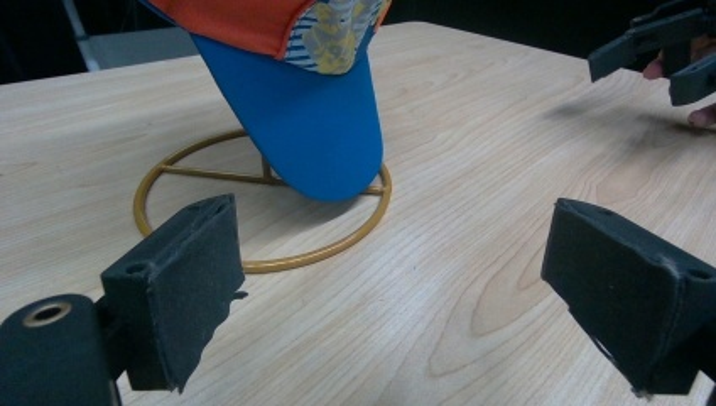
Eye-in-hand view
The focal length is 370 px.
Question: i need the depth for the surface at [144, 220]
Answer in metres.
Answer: 0.206 metres

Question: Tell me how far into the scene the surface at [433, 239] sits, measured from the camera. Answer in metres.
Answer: 0.207 metres

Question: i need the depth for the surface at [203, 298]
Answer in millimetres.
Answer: 77 millimetres

